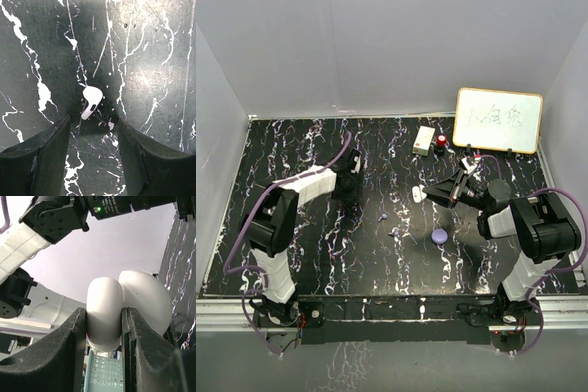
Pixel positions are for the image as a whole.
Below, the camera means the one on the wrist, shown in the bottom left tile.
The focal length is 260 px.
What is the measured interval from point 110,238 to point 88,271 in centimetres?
13.7

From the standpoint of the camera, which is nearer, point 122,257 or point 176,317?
point 176,317

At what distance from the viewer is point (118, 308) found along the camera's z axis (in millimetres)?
138

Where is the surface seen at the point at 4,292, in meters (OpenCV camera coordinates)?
(-0.172, -0.004, 0.497)

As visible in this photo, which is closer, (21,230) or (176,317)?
(21,230)

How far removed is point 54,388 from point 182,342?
1.579 feet

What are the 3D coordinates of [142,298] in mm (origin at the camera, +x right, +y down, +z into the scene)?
(26, 2, 150)

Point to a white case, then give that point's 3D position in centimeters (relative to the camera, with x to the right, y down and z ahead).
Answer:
(135, 296), at (2.2, 0.1, 15.0)

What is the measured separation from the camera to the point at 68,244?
837 mm

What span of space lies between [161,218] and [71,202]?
515 millimetres

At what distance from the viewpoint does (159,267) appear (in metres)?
0.843

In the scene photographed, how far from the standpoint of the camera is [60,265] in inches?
34.48

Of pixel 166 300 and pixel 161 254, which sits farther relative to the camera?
pixel 161 254

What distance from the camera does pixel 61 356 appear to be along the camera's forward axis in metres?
0.080

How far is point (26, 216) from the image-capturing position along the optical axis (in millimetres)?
350

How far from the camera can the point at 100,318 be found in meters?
0.135

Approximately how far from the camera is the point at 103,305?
136 millimetres

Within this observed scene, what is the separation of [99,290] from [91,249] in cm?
71.2
